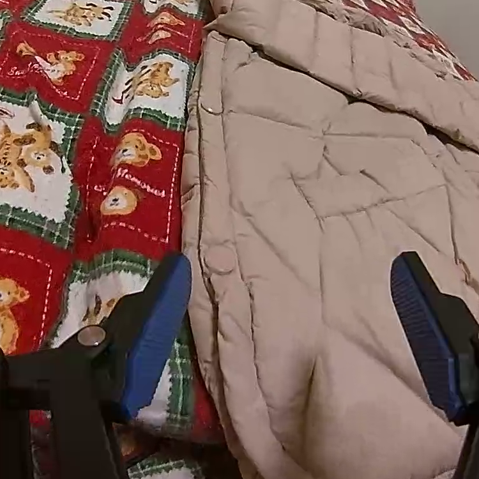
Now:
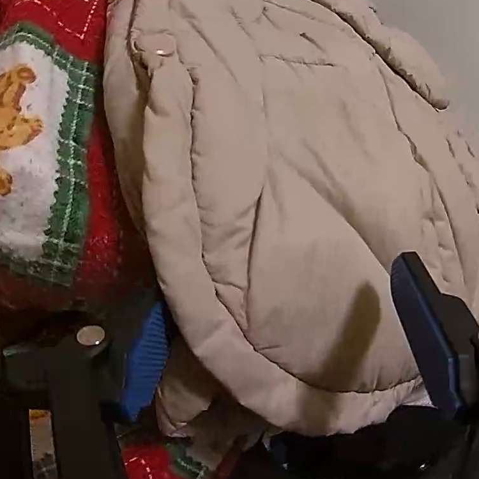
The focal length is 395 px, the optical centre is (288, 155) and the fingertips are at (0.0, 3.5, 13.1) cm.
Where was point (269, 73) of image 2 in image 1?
[327, 240]
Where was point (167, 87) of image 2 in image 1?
[230, 314]
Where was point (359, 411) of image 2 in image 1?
out of view
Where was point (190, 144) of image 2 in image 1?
[253, 354]
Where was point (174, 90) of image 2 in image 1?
[236, 316]
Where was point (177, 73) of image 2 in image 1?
[238, 295]
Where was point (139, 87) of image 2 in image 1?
[212, 303]
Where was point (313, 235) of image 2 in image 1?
[359, 392]
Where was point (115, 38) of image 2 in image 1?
[189, 247]
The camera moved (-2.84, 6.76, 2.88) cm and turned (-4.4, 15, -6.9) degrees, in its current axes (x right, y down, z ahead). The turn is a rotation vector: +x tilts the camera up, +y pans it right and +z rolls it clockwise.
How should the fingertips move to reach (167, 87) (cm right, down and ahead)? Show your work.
Match in image 1: (230, 314)
Lens distortion: too large to triangulate
Depth by eye ≈ 11.8 cm
Right of the camera ≈ -3.8 cm
Down from the camera ≈ -2.1 cm
Offset = (right, down, depth) − fingertips = (-3.8, -2.1, 11.8) − (0.0, 3.5, 13.1) = (-3.8, -5.6, -1.3) cm
Between the fingers? no
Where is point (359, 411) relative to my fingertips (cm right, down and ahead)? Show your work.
Match in image 1: out of view, so can't triangulate
Depth by eye ≈ 11.9 cm
Right of the camera ≈ 2.5 cm
Down from the camera ≈ 9.3 cm
Offset = (right, down, depth) − fingertips = (2.5, 9.3, 11.9) − (0.0, 3.5, 13.1) = (2.5, 5.8, -1.2) cm
Between the fingers? no
